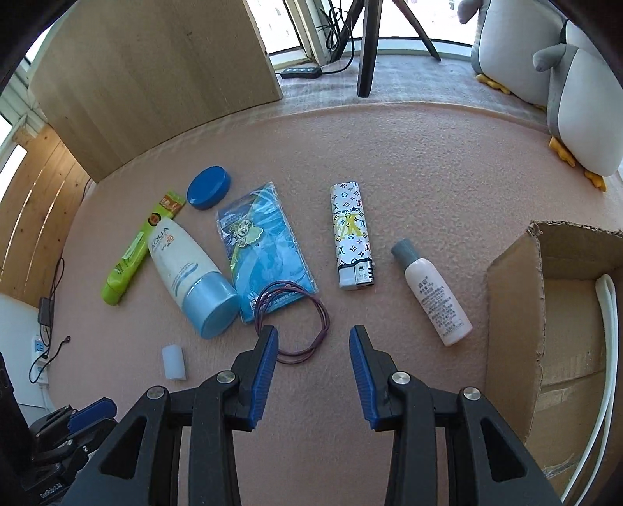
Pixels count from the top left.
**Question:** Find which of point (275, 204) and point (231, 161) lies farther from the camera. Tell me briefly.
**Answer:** Depth comparison of point (275, 204) and point (231, 161): the farther is point (231, 161).

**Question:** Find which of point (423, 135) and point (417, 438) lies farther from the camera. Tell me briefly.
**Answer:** Depth comparison of point (423, 135) and point (417, 438): the farther is point (423, 135).

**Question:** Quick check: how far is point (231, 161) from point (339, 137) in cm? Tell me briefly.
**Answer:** Taking depth into account, point (231, 161) and point (339, 137) are 12.1 centimetres apart.

